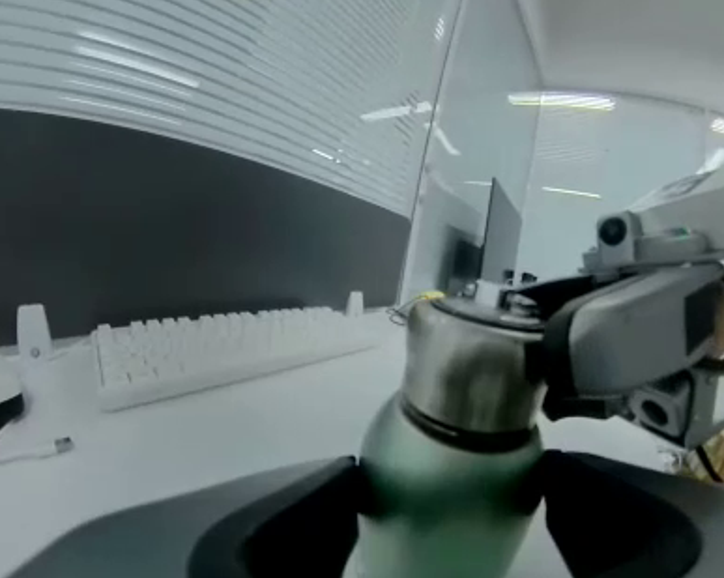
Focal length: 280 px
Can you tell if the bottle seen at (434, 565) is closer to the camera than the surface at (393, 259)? yes
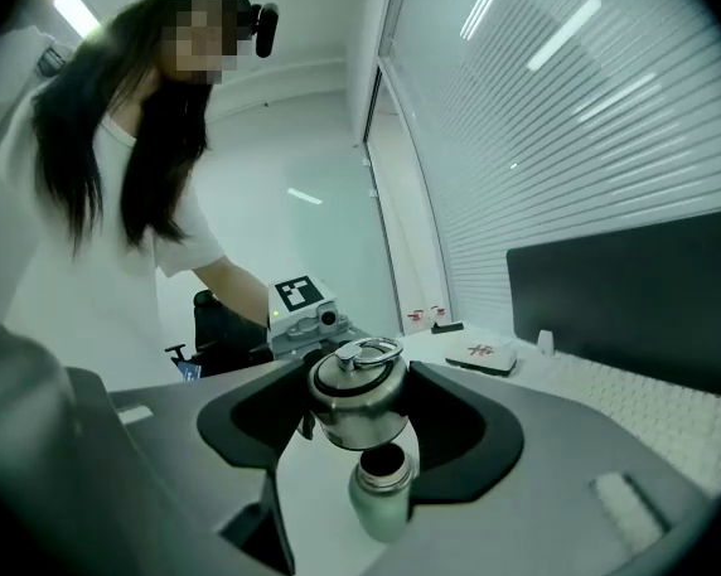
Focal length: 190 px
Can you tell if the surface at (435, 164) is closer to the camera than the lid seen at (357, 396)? no
